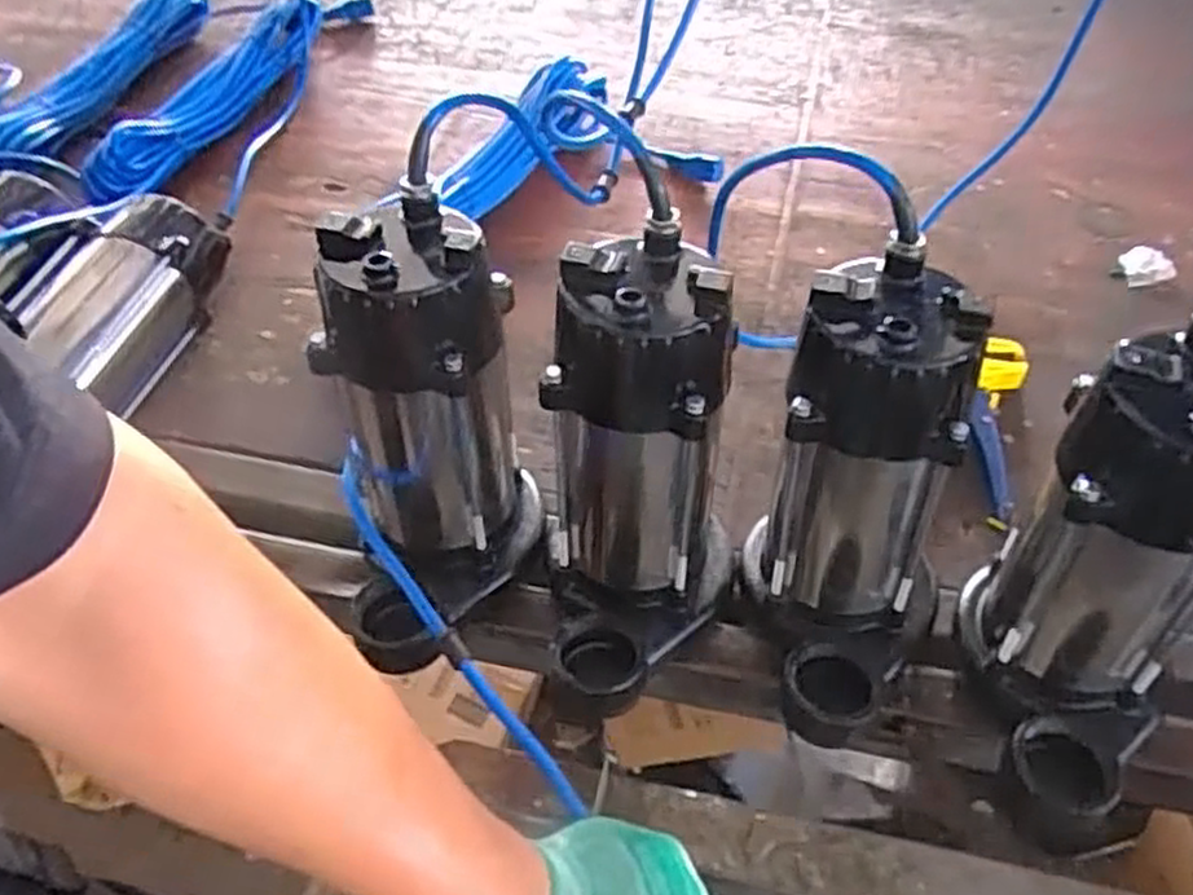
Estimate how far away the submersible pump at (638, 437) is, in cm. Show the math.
Edge pixels: (642, 230), (629, 705)
True size ≈ 26.4 cm
Apparent size = √((642 - 629)² + (705 - 230)²) = 475 px
Focal length ≈ 960 px
Distance from the camera = focal length · true size / apparent size = 960 · 26.4 / 475 = 53.4 cm
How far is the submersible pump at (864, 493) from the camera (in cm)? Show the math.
Edge pixels: (905, 242), (806, 741)
True size ≈ 27.3 cm
Apparent size = √((905 - 806)² + (741 - 242)²) = 509 px
Distance from the camera = focal length · true size / apparent size = 960 · 27.3 / 509 = 51.5 cm
